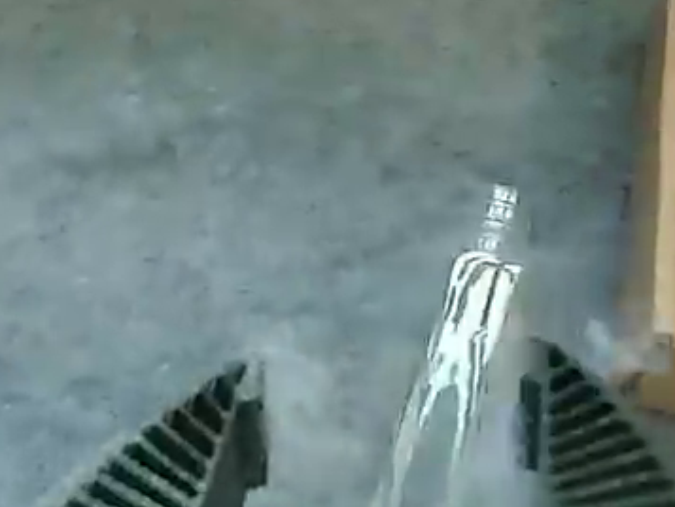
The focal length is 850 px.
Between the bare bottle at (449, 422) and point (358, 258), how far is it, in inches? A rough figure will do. They're about 2 inches apart.
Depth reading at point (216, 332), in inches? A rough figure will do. 10 inches or so.
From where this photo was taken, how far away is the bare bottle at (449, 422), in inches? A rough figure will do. 9 inches or so.
